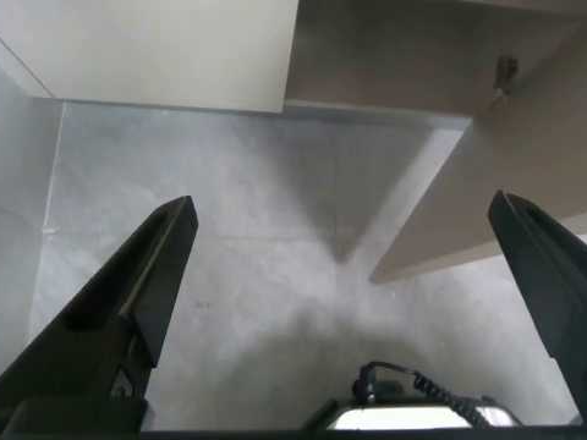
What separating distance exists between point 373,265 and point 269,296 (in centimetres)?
21.3

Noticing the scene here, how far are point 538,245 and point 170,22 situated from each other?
0.460 metres

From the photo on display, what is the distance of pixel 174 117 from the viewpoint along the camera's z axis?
775 mm

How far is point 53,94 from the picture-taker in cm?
61.7

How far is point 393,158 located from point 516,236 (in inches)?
28.24

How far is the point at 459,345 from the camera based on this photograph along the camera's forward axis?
0.781 meters

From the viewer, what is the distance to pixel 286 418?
0.738m

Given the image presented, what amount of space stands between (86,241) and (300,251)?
393mm

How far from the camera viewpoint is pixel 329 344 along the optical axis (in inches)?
30.00

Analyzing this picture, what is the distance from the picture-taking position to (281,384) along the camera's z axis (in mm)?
745

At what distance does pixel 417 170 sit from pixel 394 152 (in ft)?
0.203

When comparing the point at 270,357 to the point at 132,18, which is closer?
the point at 132,18

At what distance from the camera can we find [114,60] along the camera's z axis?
0.522m

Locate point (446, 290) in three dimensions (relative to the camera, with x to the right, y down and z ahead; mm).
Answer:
(314, 143, 788)

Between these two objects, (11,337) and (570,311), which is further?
(11,337)

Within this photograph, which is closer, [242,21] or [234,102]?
[242,21]

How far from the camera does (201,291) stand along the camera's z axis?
751 millimetres

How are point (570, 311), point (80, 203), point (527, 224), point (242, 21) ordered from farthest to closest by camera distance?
1. point (80, 203)
2. point (242, 21)
3. point (527, 224)
4. point (570, 311)

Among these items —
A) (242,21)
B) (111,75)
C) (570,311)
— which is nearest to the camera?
(570,311)

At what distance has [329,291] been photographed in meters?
0.772

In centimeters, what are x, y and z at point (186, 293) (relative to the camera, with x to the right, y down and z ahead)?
(-19.6, 13.7, 74.5)

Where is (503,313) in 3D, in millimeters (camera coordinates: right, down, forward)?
(439, 195, 797)

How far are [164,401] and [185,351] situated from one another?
0.308 feet
